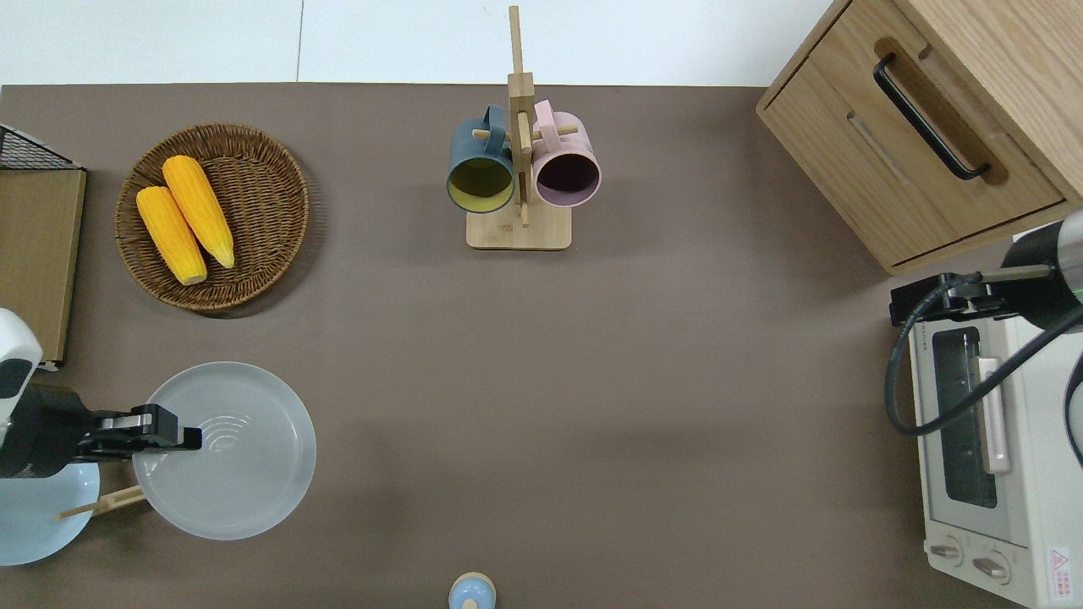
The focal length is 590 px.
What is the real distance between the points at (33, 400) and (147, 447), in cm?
10.9
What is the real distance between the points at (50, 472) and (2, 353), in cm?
11.5
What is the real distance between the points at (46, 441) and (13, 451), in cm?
2.0
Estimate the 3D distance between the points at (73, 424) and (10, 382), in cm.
6.6
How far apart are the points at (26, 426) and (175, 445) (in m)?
0.145
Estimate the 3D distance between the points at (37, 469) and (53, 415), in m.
0.043
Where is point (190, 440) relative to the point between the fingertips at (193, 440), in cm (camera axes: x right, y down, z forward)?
1.0, -0.5, -2.0
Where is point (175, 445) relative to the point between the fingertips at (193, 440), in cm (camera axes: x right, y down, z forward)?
0.0, -0.2, -2.9
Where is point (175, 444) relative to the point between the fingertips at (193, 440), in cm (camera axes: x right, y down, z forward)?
0.0, -0.3, -2.9
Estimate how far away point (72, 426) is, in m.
0.465
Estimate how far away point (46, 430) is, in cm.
44.8
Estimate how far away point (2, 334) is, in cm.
41.4
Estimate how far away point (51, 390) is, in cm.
46.8
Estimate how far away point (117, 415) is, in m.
0.495
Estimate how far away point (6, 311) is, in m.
0.436
